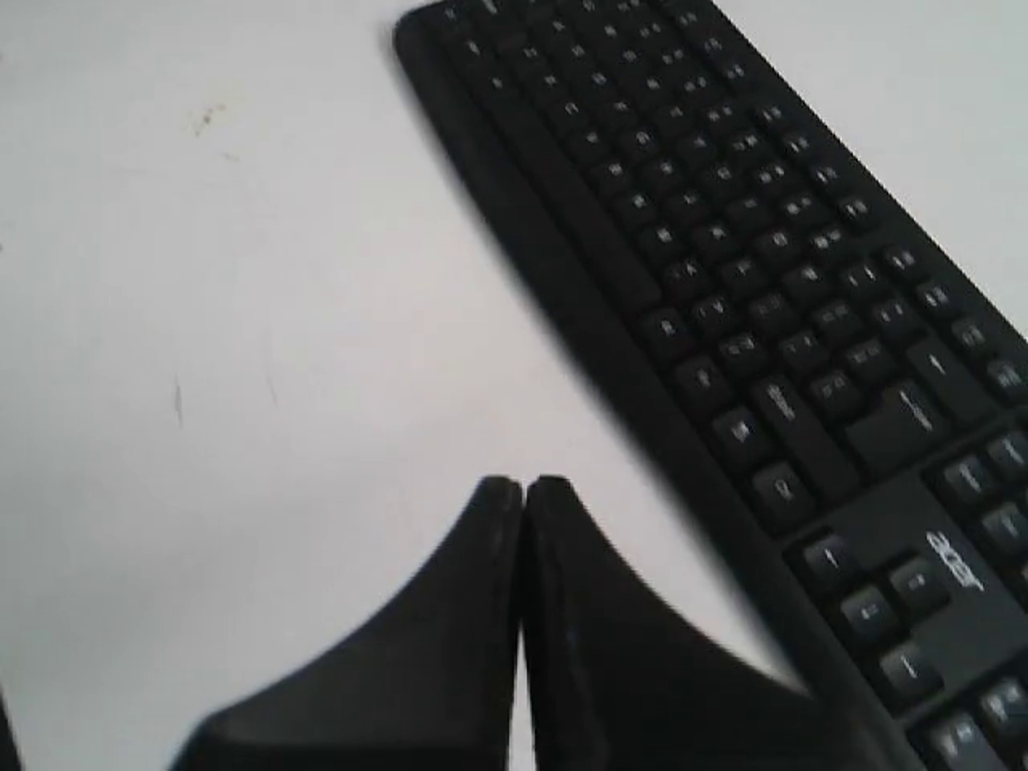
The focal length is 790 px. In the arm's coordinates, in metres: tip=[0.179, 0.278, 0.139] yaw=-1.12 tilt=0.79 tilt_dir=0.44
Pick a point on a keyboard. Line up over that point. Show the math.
Keyboard: pixel (823, 384)
Going straight down, the gripper lands at: (499, 652)
Error right in the picture: about 0.110 m
Error up in the picture: about 0.088 m
Picture right, in the arm's axes = (cos(yaw), sin(yaw)) = (cos(-1.12), sin(-1.12)) = (0.436, -0.900)
Picture up, in the arm's axes = (-sin(yaw), cos(yaw)) = (0.900, 0.436)
Move = error right * picture right + error up * picture up = 0.110 * (0.436, -0.900) + 0.088 * (0.900, 0.436) = (0.127, -0.061) m
Goal = tip + move = (0.179, 0.278) + (0.127, -0.061) = (0.306, 0.217) m
Distance to move = sqrt(0.127^2 + (-0.061)^2) = 0.141 m
Lined up before the move (within 0.02 m)? 0.141 >= 0.02, so no
